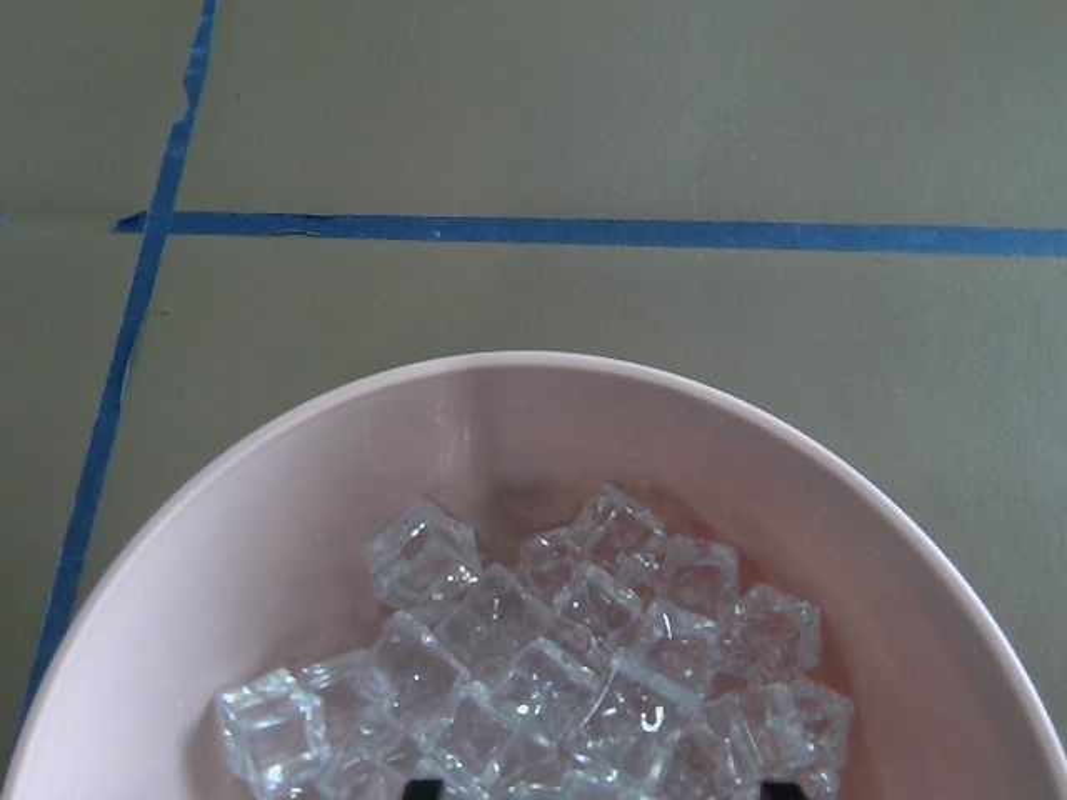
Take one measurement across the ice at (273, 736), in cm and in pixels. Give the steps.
True span ≈ 2.5 cm
Endpoints: (227, 748), (324, 723)
Apparent span = √((324 − 227)² + (748 − 723)²) = 100 px
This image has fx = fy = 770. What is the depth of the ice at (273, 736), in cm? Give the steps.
Depth = focal length × true span ÷ apparent span = 770 × 2.5 ÷ 100 = 19.2 cm
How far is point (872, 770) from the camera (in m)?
0.183
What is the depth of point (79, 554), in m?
0.269
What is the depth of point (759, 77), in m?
0.283
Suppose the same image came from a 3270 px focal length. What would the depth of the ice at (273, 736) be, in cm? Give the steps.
Depth = focal length × true span ÷ apparent span = 3270 × 2.5 ÷ 100 = 81.8 cm
